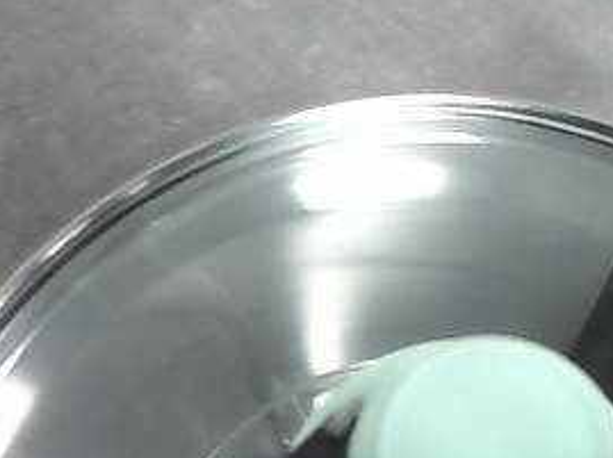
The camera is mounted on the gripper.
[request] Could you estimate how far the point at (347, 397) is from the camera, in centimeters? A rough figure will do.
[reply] 12cm.
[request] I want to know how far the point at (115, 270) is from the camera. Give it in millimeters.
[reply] 165mm.
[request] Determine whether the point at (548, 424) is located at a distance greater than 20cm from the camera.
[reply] No.
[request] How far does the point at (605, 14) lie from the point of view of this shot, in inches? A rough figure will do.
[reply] 15in.
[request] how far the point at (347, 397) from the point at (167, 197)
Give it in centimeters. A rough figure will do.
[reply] 6cm.
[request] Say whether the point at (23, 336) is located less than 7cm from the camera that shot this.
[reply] No.
